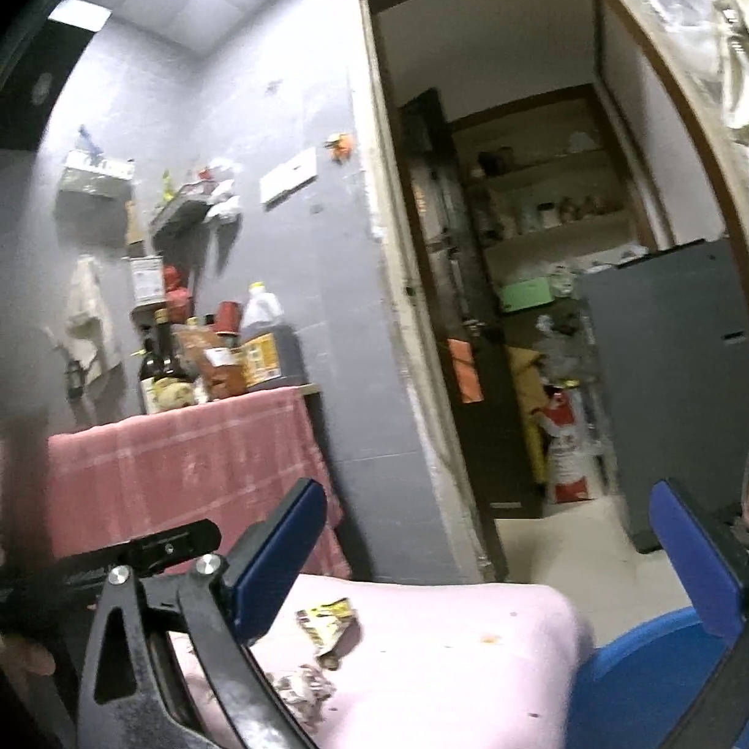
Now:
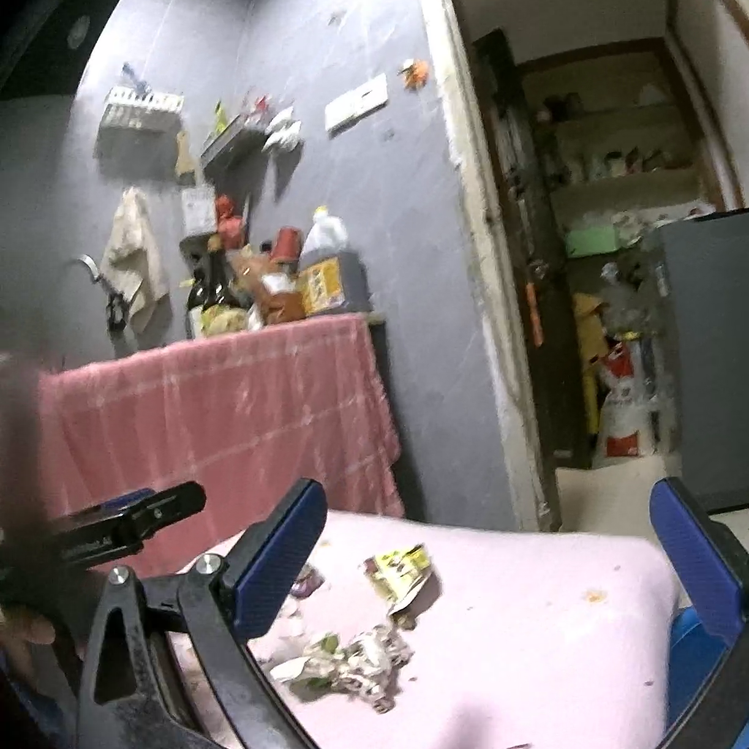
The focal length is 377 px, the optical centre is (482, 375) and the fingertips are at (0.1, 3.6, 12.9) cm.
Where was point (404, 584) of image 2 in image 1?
[329, 632]
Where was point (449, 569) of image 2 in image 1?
[370, 619]
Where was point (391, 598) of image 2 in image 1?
[318, 643]
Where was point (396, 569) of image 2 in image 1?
[323, 620]
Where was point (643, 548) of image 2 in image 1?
[541, 594]
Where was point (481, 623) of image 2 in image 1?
[393, 664]
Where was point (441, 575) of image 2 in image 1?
[363, 624]
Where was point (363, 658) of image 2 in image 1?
[290, 691]
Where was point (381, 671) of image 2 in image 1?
[303, 701]
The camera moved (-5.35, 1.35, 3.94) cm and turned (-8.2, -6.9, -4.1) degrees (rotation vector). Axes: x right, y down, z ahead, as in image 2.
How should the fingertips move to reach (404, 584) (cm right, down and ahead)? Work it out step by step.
In image 1: (329, 632)
Lens distortion: too large to triangulate
Depth ≈ 25.2 cm
Right of the camera ≈ -6.0 cm
Down from the camera ≈ 16.0 cm
From the fingertips = (right, down, depth) − fingertips = (-6.0, 16.0, 25.2) − (0.1, 3.6, 12.9) = (-6.1, 12.4, 12.3) cm
Would the fingertips close on that exact spot? no
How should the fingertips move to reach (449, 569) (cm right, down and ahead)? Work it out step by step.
In image 1: (370, 619)
Lens distortion: too large to triangulate
Depth ≈ 29.1 cm
Right of the camera ≈ -2.8 cm
Down from the camera ≈ 16.6 cm
From the fingertips = (right, down, depth) − fingertips = (-2.8, 16.6, 29.1) − (0.1, 3.6, 12.9) = (-2.9, 13.0, 16.2) cm
Would the fingertips close on that exact spot? no
